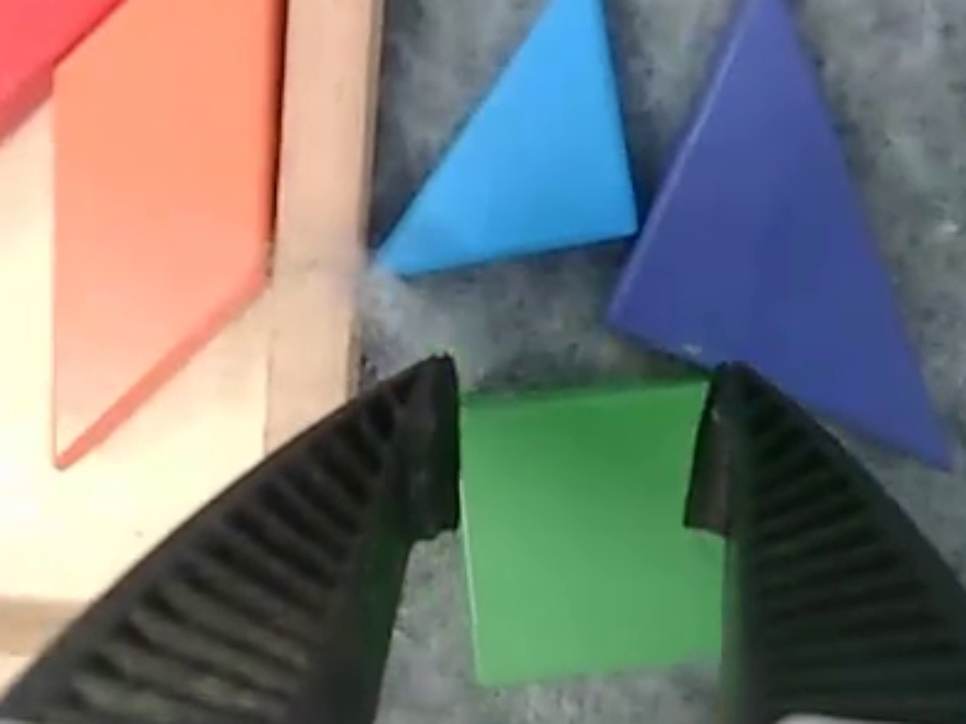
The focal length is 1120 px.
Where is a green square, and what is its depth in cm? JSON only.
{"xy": [589, 532], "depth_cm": 13.7}
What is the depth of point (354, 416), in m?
0.111
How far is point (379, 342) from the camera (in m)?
0.144
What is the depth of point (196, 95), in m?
0.131
